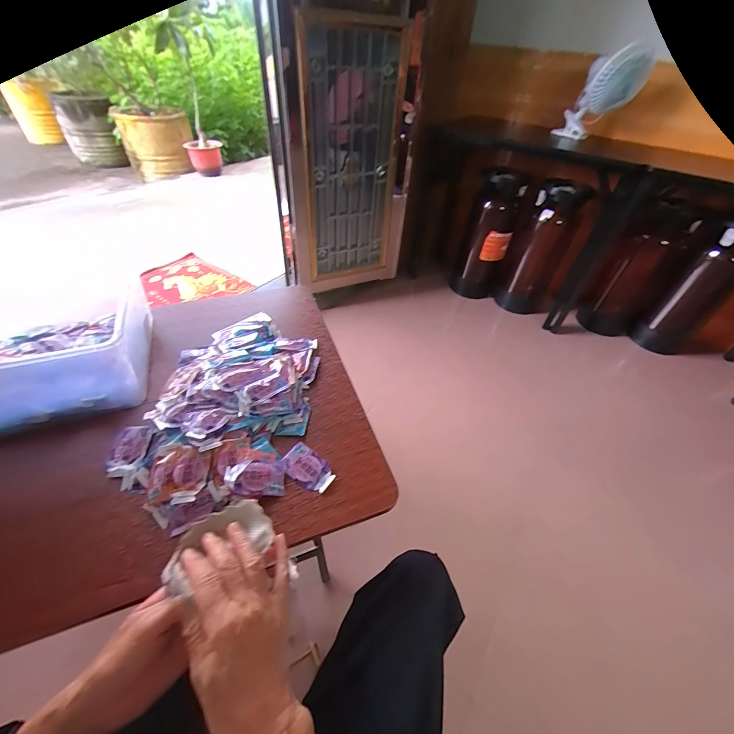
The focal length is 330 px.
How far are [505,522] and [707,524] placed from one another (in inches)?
28.28

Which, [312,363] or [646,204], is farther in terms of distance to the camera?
[646,204]

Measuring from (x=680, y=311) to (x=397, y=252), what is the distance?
51.80 inches

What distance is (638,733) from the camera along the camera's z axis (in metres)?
1.02

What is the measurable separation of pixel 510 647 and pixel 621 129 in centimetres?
214.9

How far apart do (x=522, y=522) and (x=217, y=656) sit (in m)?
1.60

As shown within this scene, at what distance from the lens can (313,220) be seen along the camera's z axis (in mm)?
1378

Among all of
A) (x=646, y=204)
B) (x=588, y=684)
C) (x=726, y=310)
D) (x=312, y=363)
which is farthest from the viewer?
(x=726, y=310)

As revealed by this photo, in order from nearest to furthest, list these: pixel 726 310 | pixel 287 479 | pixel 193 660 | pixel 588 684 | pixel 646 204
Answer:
pixel 193 660 < pixel 287 479 < pixel 588 684 < pixel 646 204 < pixel 726 310

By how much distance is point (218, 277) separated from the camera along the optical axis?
1.74 meters

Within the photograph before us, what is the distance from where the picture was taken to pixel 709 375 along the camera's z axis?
1.56 metres

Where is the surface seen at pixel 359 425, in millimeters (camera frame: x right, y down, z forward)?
(-13, 95, 536)

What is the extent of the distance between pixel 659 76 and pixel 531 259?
73.7 centimetres

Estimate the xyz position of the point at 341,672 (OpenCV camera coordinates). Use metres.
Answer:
(-0.032, 0.377, 0.408)

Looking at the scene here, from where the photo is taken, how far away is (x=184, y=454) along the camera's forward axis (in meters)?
0.46

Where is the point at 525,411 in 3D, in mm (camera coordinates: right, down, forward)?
(924, 260, 1928)

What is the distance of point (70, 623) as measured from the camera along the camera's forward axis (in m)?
0.34

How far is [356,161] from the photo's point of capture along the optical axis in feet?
4.47

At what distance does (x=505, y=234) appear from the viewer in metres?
1.56

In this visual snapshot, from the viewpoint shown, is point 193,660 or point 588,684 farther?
point 588,684

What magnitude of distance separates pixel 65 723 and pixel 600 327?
2094 mm

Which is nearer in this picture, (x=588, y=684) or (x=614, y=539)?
(x=588, y=684)

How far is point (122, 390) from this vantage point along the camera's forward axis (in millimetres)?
495
